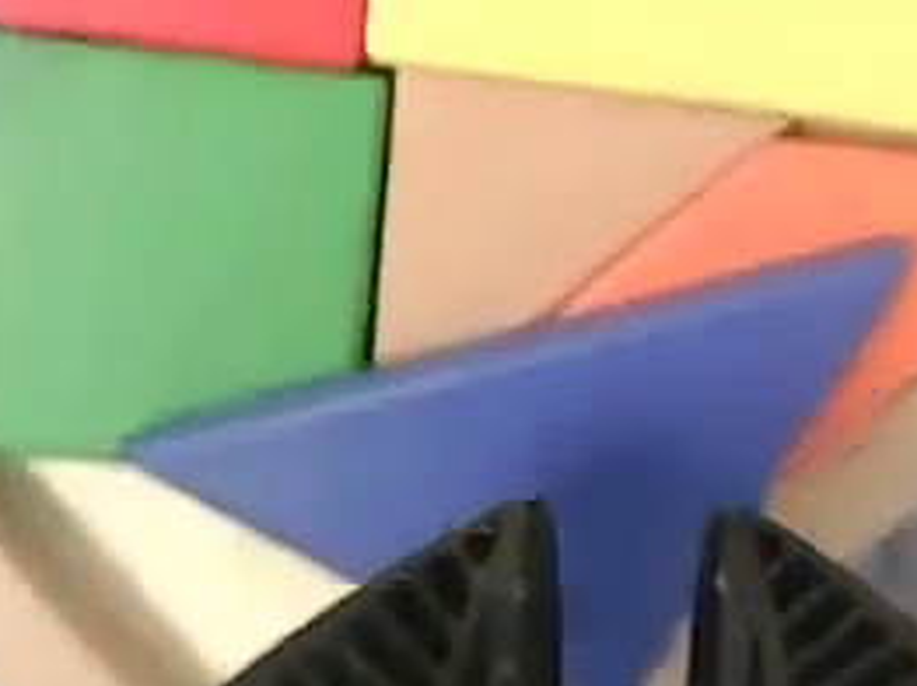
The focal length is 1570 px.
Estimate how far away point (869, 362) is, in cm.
14.5
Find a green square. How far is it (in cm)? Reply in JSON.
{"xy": [162, 215], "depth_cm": 13.6}
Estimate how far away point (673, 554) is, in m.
0.14
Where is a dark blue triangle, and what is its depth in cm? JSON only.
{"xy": [642, 418], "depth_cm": 14.1}
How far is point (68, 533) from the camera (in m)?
0.15
